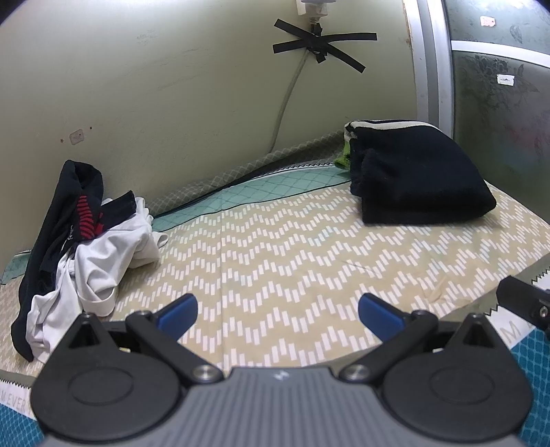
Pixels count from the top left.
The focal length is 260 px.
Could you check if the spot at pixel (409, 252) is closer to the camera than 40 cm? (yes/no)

yes

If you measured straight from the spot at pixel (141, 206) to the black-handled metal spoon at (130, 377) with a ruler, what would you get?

There isn't a black-handled metal spoon in this view.

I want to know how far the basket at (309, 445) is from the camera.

This photo doesn't show any basket.

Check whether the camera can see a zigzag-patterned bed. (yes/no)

yes

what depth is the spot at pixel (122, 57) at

around 32.1 cm

